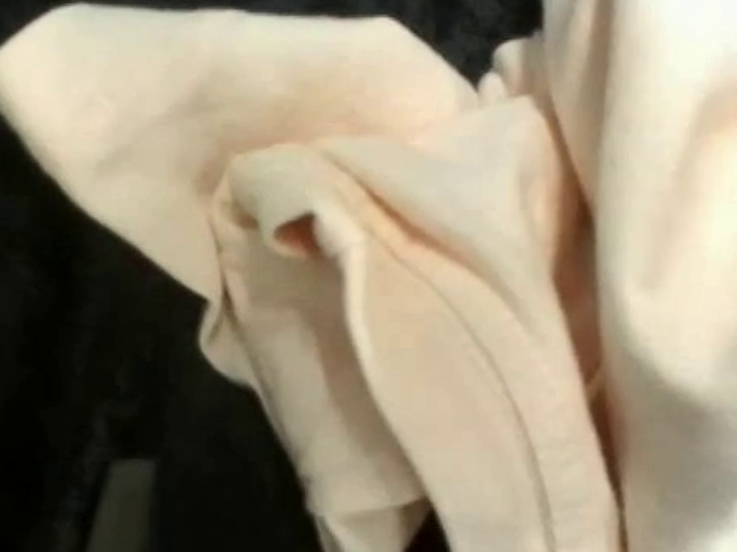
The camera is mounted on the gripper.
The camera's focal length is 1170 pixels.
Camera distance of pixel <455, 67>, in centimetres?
23.6
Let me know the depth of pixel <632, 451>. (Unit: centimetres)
18.1
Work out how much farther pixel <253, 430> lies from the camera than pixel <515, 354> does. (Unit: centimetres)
3.5
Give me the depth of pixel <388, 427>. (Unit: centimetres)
17.3
